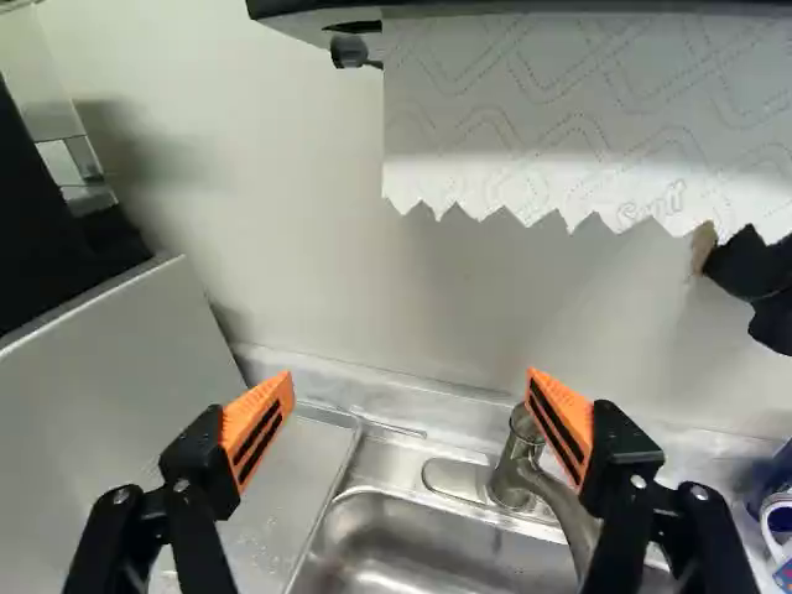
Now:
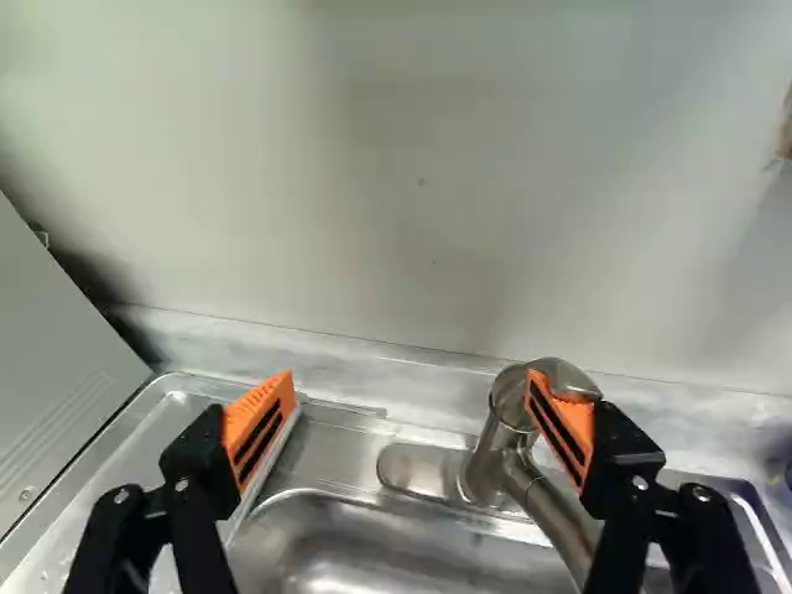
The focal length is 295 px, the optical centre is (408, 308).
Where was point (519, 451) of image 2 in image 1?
[529, 458]
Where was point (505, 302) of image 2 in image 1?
[520, 354]
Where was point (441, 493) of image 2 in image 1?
[471, 496]
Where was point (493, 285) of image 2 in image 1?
[512, 342]
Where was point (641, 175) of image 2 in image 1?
[606, 281]
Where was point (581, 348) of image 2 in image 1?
[577, 389]
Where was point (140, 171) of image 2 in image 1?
[278, 258]
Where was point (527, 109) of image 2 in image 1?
[533, 244]
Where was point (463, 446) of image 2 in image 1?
[488, 463]
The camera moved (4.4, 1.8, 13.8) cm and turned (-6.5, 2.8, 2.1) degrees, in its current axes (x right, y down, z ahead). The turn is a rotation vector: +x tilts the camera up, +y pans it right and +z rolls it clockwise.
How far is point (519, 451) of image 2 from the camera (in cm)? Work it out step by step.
Same point in image 1: (529, 458)
Lens distortion: small
Without the rotation = (529, 458) rotated by (6.5, -2.8, -2.1) degrees = (512, 412)
Parallax in y = 412 - 451 = -39 px
Pixels from centre = 412 - 308 = 104 px
Depth = (focal length · move down - pixels from centre · move ahead) / parallax = (295 · 1.8 - 104 · 13.8) / (-39) = (531 - 1435.2) / (-39) = -904.2 / (-39) = 23.2 cm
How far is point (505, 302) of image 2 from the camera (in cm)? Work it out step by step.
Same point in image 1: (520, 354)
Lens distortion: small
Without the rotation = (520, 354) rotated by (6.5, -2.8, -2.1) degrees = (504, 316)
Parallax in y = 316 - 302 = 14 px
Pixels from centre = 316 - 308 = 8 px
Depth = (focal length · move down - pixels from centre · move ahead) / parallax = (295 · 1.8 - 8 · 13.8) / 14 = (531 - 110.4) / 14 = 420.6 / 14 = 30.0 cm
